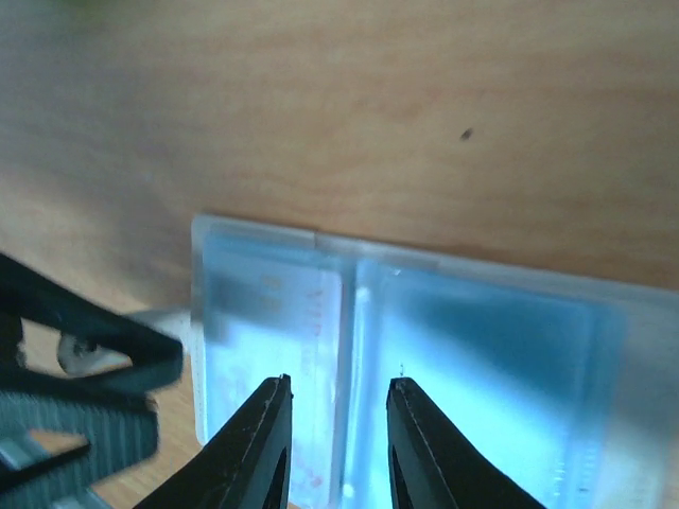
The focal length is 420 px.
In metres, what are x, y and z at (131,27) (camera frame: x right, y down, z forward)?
(-0.087, -0.095, 0.175)

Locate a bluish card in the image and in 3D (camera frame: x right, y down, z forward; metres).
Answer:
(467,371), at (0.037, 0.034, 0.118)

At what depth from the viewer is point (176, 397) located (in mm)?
196

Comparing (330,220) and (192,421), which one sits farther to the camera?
(192,421)

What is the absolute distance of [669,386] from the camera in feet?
0.313

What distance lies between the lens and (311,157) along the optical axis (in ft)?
0.451

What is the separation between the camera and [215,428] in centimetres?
17.4

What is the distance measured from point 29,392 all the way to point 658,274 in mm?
147

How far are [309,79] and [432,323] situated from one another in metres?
0.086

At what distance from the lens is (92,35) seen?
0.189 meters

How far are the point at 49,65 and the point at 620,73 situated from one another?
0.818ft

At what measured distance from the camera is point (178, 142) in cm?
17.0

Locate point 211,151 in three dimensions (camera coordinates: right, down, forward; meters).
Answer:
(-0.048, -0.039, 0.161)

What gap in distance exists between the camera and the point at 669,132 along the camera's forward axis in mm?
89

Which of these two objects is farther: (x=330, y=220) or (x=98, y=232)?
(x=98, y=232)

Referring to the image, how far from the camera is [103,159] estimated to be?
19.9cm

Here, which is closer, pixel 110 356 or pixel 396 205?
pixel 396 205

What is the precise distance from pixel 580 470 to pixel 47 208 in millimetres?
273
